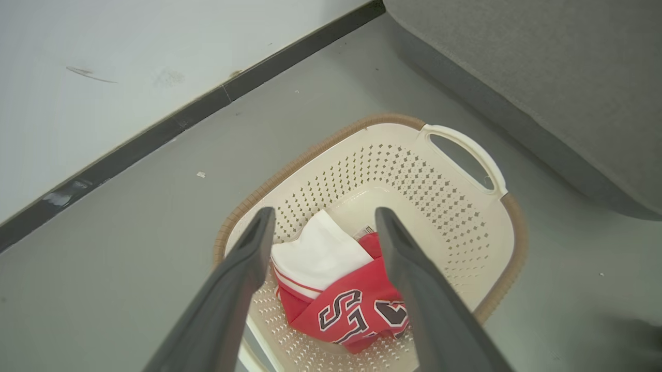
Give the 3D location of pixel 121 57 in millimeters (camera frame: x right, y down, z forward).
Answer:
(-292, -168, 333)

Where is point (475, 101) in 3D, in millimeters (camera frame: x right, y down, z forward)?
(224, -119, 383)

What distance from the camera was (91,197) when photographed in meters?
0.436

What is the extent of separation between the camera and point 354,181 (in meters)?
0.403

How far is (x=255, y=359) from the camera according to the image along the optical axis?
0.219m

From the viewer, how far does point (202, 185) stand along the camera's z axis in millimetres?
442

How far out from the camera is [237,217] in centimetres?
27.0

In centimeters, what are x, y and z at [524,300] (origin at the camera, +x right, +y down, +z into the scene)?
(28.1, 17.9, 34.8)

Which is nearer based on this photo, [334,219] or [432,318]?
[432,318]

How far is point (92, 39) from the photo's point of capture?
297 mm

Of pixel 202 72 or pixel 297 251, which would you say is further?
pixel 202 72

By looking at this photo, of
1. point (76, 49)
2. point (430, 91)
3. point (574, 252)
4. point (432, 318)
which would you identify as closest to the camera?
point (432, 318)

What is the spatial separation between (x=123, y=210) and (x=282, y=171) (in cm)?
33.9

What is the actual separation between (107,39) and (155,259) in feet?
1.059

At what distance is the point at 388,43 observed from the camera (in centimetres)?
57.5

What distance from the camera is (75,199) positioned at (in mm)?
432

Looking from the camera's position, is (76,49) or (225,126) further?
(225,126)

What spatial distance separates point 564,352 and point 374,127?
0.405 meters

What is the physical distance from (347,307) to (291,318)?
7.9 cm

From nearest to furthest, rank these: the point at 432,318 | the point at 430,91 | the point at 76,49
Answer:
the point at 432,318, the point at 76,49, the point at 430,91

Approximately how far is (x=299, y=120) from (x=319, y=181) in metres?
0.190

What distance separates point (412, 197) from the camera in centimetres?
36.9

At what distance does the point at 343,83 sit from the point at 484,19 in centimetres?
28.4
